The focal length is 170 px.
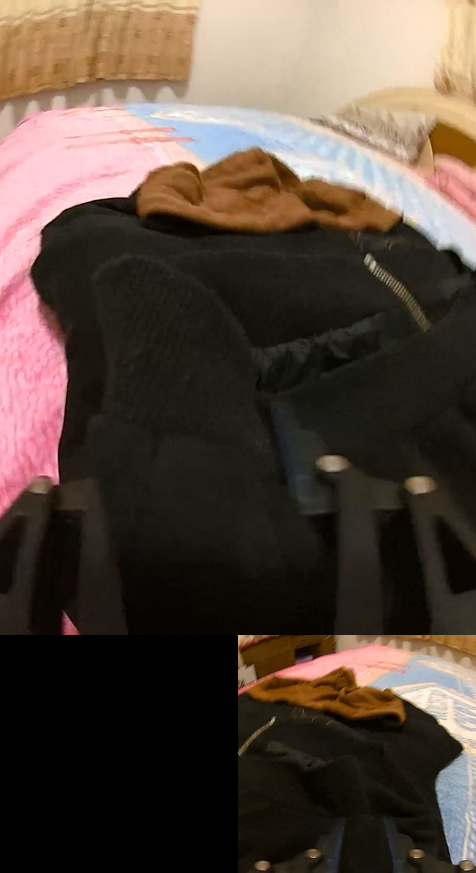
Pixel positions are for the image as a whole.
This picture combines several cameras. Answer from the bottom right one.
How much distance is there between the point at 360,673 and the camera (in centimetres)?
46.1

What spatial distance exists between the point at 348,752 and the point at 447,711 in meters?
0.24

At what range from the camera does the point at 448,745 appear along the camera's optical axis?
0.20 m

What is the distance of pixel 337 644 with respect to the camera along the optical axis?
6.454 feet

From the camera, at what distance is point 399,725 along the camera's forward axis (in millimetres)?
207

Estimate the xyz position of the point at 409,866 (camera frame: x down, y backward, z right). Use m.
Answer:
(0.048, -0.060, 0.023)

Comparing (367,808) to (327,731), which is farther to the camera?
(327,731)

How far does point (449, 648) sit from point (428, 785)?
1.96 m

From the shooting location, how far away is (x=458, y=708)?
30.8 centimetres

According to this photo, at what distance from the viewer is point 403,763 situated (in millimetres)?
166

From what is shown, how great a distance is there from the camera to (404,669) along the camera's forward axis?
530 millimetres

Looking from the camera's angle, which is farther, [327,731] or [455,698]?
[455,698]

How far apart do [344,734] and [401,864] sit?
0.448 feet

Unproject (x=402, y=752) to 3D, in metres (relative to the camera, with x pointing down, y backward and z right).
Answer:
(-0.002, -0.177, 0.048)

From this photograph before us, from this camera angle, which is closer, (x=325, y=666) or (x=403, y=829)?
(x=403, y=829)

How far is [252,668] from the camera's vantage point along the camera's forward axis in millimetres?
1357

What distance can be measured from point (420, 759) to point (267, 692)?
0.28 metres

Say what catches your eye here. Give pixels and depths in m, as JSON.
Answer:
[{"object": "wooden cabinet", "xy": [284, 653], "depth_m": 1.338}]
